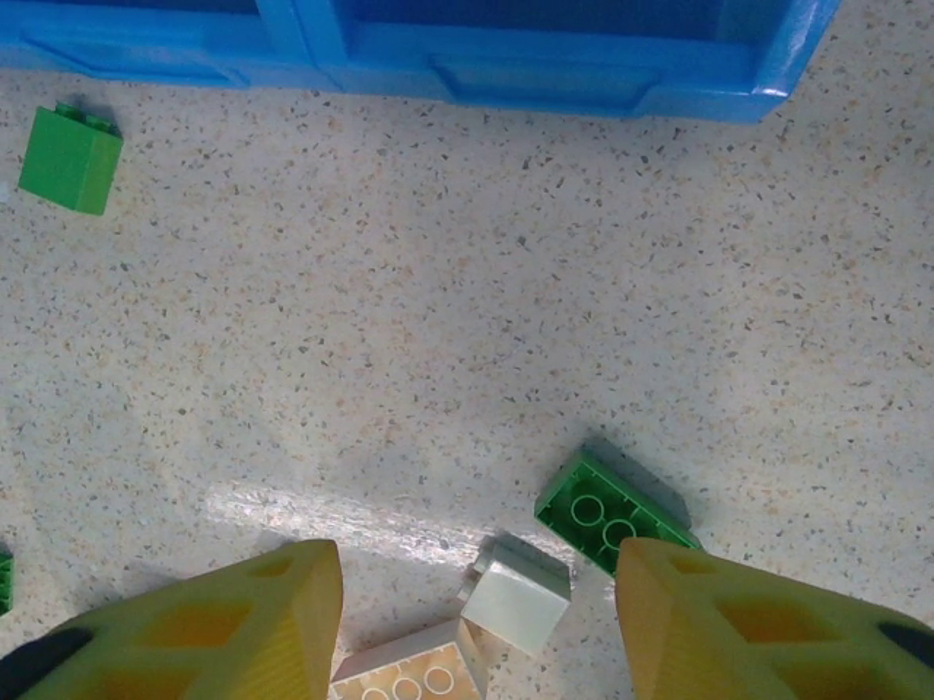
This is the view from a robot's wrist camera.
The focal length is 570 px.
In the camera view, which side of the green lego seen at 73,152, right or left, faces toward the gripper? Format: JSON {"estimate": "right"}
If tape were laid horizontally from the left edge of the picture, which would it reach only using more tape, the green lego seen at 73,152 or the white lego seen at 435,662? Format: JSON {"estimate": "the white lego"}
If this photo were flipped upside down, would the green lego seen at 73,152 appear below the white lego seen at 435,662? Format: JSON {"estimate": "yes"}
